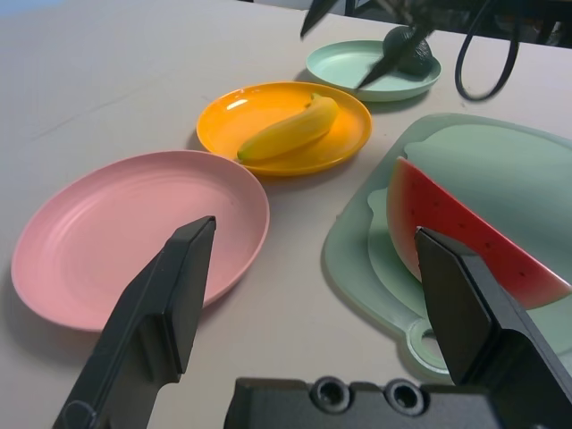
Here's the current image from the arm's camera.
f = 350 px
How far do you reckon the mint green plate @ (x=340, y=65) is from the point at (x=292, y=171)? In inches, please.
11.3 in
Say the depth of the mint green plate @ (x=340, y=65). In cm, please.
54.3 cm
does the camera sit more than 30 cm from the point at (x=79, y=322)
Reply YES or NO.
NO
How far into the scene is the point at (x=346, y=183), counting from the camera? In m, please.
0.350 m
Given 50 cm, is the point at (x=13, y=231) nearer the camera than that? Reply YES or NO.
YES
